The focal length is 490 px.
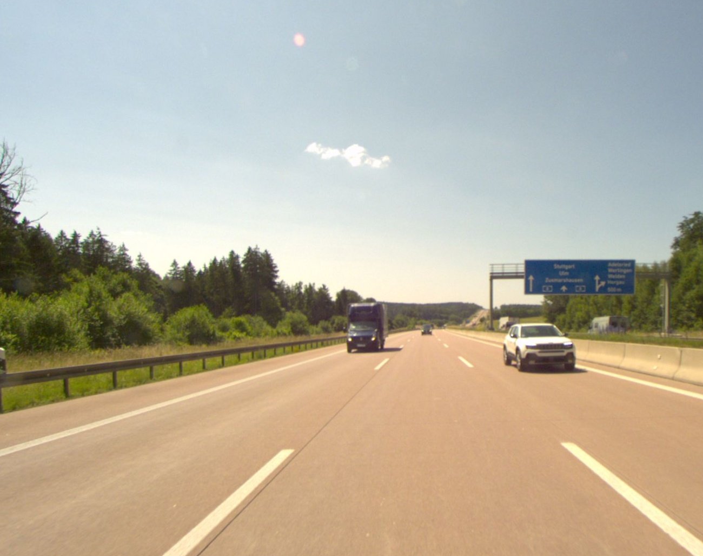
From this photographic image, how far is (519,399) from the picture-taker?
32.5 feet

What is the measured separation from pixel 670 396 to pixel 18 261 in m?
58.5

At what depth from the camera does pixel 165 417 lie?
1015cm

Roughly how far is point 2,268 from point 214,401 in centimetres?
5182

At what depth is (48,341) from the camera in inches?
1302

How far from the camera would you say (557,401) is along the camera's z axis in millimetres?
9526

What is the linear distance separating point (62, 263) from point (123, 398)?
59.1 m

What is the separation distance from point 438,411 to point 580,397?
3.35m

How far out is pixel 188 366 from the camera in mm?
23349

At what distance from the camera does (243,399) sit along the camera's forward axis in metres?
12.2

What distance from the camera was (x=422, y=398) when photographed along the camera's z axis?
1096cm

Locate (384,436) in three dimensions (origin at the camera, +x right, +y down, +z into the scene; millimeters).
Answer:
(549, 2435, 7328)

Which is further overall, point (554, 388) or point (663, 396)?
point (554, 388)

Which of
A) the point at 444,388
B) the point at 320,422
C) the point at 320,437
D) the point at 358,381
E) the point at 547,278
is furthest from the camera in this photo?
the point at 547,278

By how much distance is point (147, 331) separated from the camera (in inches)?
2035

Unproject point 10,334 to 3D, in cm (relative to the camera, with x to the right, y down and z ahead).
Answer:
(-2061, 377, 3338)

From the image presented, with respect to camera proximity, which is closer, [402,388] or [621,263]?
[402,388]

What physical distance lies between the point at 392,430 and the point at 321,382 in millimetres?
7715

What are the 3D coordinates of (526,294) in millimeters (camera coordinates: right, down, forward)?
(20343, 1944, 54310)

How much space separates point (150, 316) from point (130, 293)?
119 inches

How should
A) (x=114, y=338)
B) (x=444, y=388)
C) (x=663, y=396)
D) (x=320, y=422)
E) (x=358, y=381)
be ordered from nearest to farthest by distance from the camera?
(x=320, y=422) → (x=663, y=396) → (x=444, y=388) → (x=358, y=381) → (x=114, y=338)

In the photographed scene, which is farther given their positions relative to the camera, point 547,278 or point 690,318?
point 690,318

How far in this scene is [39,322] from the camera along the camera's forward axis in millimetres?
32880
